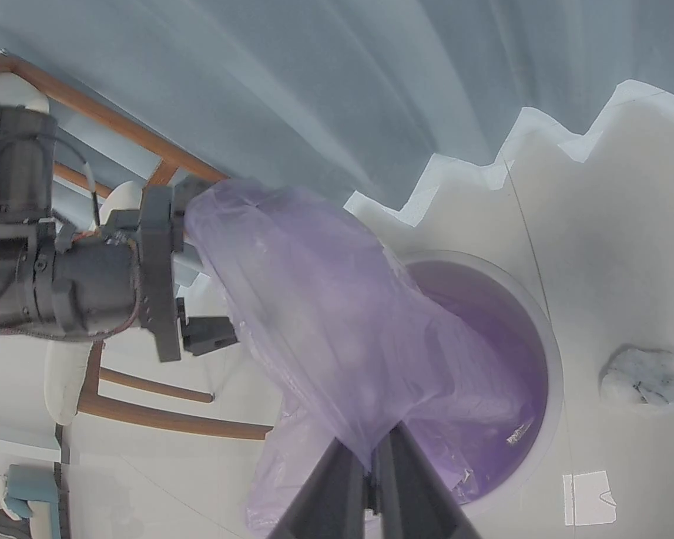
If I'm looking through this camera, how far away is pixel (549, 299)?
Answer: 37.2 centimeters.
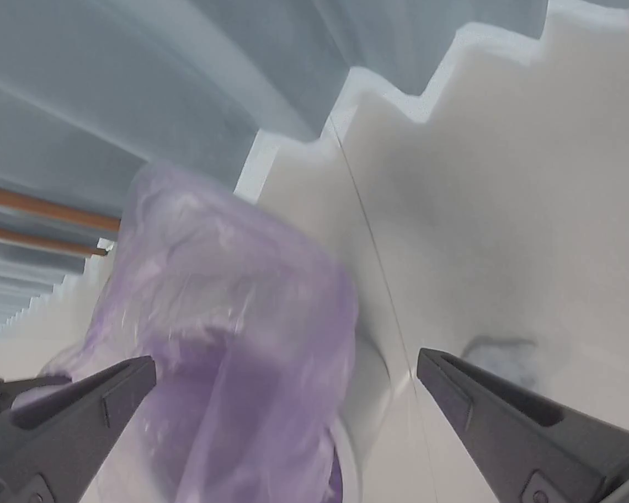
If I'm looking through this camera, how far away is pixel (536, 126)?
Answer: 30.4 centimeters.
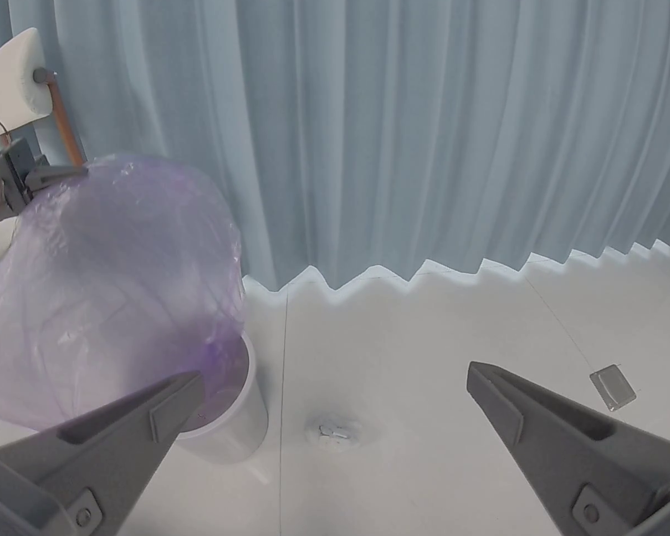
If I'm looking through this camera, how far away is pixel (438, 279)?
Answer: 83.4 centimeters.
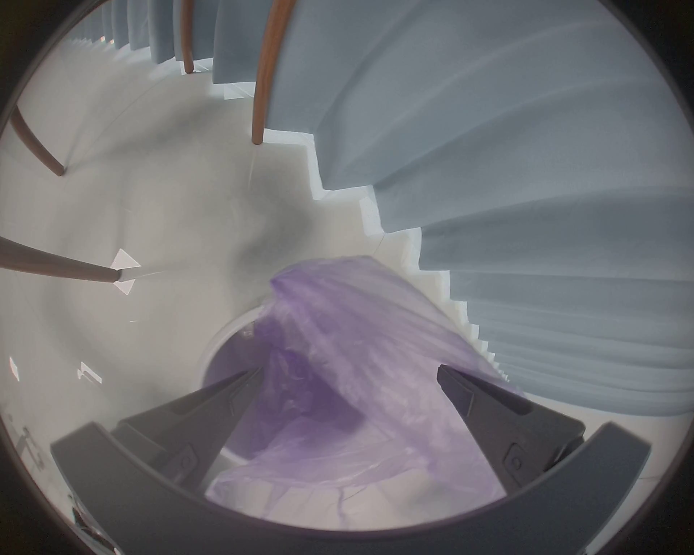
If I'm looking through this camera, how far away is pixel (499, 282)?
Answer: 44.7 centimeters.
